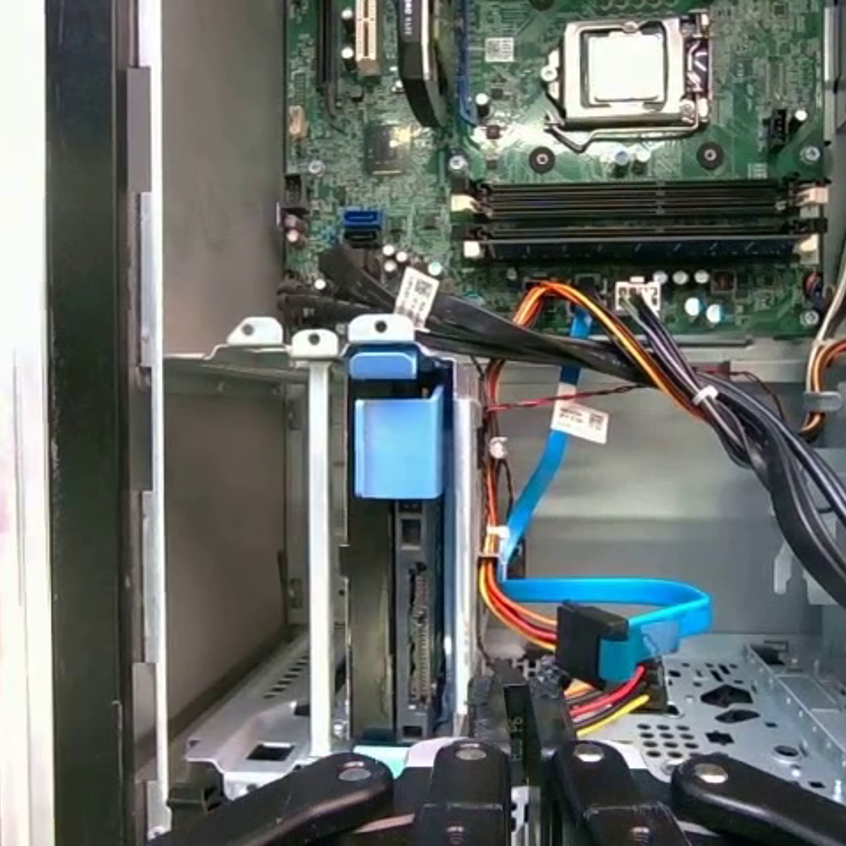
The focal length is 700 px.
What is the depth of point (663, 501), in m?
0.334
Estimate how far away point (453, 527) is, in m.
0.195
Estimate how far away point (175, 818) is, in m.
0.178
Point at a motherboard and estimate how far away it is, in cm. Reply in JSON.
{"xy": [621, 148], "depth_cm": 31.3}
